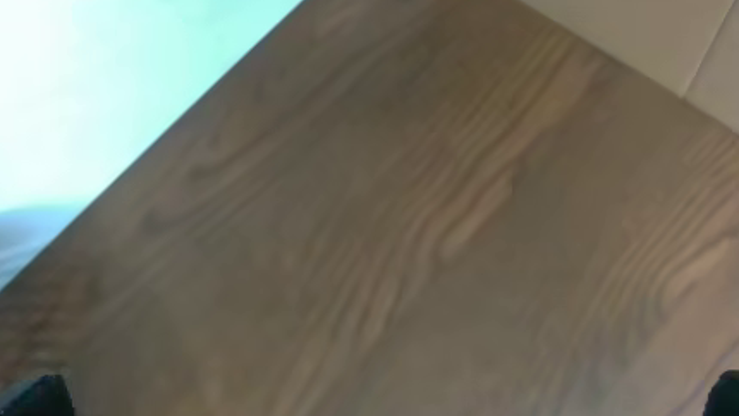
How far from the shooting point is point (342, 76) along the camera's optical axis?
63.7cm

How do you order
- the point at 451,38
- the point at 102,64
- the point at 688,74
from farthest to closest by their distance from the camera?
the point at 451,38, the point at 102,64, the point at 688,74

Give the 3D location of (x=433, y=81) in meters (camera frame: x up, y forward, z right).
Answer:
(0.137, 0.607, 0.071)

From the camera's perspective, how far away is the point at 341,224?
575 millimetres

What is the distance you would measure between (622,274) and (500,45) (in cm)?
27.5

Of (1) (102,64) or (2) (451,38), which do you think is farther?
(2) (451,38)

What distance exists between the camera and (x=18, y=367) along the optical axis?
608 millimetres

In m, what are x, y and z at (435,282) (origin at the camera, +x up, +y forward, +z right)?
(-0.072, 0.530, 0.064)

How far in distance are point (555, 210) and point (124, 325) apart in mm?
457

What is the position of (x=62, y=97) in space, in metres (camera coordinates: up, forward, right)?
(0.107, 0.554, -0.296)

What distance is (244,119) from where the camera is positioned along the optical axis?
0.649 metres

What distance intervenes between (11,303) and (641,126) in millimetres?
701

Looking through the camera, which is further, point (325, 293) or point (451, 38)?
point (451, 38)

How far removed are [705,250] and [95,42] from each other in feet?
1.951

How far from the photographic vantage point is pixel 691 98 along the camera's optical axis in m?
0.525

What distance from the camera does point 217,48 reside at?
0.647m

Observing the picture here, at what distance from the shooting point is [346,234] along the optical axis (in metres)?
0.570

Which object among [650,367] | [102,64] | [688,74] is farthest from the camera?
[102,64]

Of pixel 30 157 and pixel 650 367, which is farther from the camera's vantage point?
pixel 30 157

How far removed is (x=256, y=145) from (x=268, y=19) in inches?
6.25

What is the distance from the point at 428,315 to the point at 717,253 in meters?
0.265

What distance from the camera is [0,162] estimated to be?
55.1 cm

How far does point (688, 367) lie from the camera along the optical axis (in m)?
0.453
